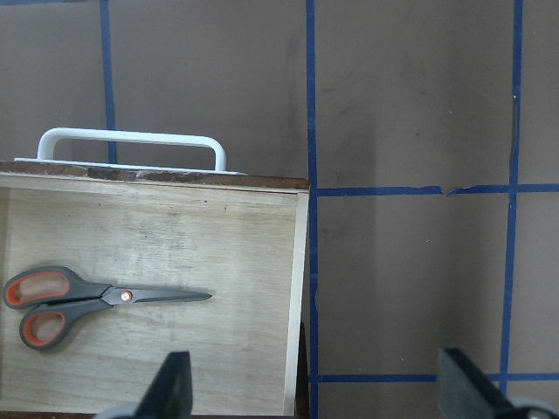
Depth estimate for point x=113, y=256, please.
Around 38.4 cm.
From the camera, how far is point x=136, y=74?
Close to 48.4 cm.
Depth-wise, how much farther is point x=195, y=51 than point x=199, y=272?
Point x=195, y=51 is farther by 9.8 cm.
